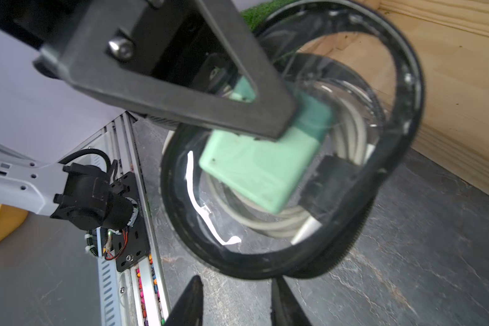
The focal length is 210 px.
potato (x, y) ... Not in frame
